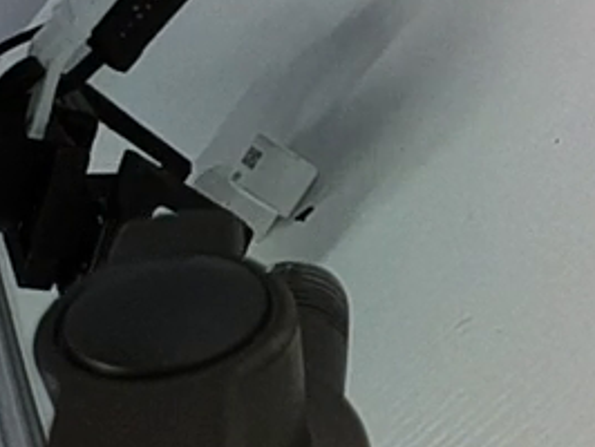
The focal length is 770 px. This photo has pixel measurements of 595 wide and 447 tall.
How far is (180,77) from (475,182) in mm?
246

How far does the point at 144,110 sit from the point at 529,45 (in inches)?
10.86

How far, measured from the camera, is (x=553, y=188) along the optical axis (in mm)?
309

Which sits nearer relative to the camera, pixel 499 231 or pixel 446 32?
pixel 499 231

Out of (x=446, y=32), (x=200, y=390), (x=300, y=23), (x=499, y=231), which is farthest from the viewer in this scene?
(x=300, y=23)

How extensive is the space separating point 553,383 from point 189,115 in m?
0.294

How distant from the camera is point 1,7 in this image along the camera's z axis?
69.7 centimetres

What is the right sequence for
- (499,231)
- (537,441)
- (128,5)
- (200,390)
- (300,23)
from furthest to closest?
1. (300,23)
2. (499,231)
3. (128,5)
4. (537,441)
5. (200,390)

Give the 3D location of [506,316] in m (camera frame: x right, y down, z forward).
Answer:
(0.084, 0.038, 0.303)

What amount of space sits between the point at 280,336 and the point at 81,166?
25.1 centimetres

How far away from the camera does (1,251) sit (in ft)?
1.852

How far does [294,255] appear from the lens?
0.386 m

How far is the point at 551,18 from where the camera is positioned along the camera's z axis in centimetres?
34.0

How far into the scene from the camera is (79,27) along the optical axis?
0.295m

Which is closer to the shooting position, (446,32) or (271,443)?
(271,443)

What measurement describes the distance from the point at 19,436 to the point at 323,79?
0.956 feet

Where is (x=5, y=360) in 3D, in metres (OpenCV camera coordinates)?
(-0.200, 0.096, 0.500)

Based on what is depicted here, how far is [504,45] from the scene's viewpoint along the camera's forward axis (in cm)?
35.1

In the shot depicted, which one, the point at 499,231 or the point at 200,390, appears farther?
the point at 499,231

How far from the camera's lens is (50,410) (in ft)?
1.513

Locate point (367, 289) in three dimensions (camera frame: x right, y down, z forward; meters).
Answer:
(0.032, 0.030, 0.350)

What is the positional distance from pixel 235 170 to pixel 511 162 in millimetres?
131

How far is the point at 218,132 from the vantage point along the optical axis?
45.8 centimetres
